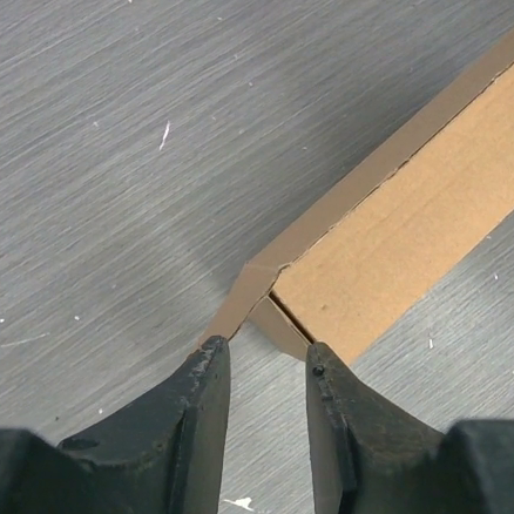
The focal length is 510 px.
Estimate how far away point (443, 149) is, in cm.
22.9
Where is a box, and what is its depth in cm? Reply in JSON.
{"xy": [358, 258], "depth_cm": 22.1}
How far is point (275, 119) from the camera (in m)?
0.418
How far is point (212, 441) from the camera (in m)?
0.109
